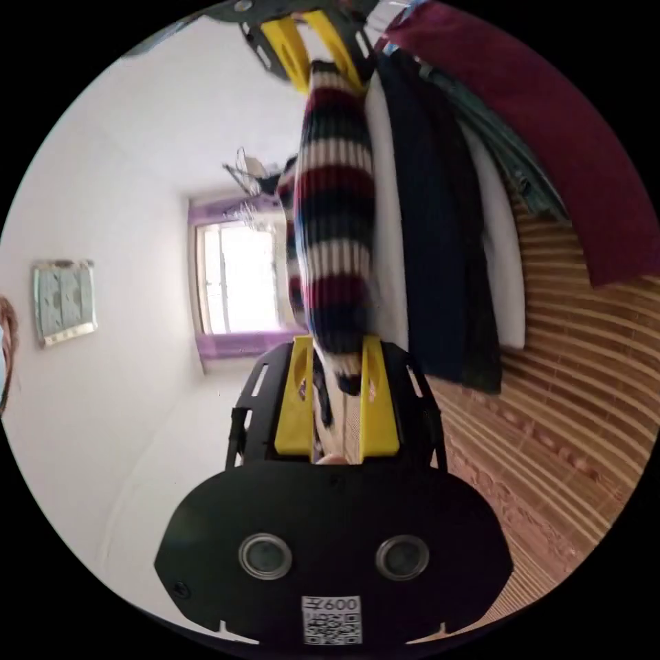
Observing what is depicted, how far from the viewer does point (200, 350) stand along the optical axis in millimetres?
3941
